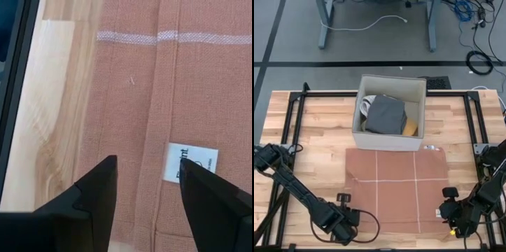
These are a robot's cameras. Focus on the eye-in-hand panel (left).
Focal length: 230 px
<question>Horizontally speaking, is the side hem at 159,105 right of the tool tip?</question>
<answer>Yes</answer>
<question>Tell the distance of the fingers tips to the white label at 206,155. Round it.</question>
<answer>About 6 centimetres</answer>
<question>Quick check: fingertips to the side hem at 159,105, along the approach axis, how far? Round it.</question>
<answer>About 6 centimetres</answer>
